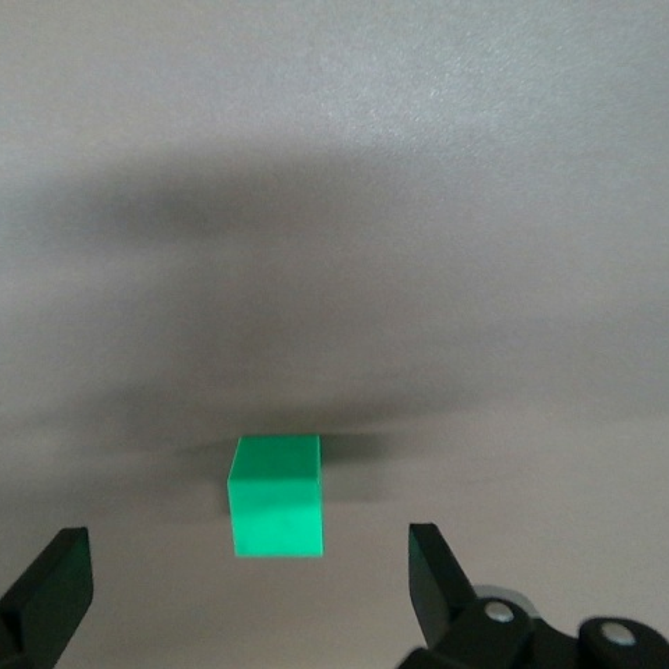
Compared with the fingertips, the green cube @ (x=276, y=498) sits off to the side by 0.7 centimeters to the right.
